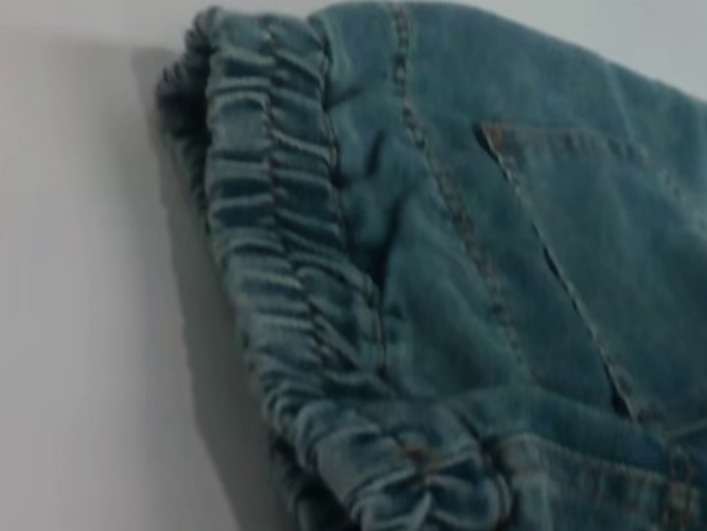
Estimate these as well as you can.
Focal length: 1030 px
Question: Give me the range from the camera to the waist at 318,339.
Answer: 250 mm

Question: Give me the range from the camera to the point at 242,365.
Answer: 255 mm

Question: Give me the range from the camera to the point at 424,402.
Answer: 256 mm

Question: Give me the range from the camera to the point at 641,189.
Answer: 404 mm

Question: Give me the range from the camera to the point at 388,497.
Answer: 227 mm

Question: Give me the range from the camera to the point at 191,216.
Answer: 269 mm

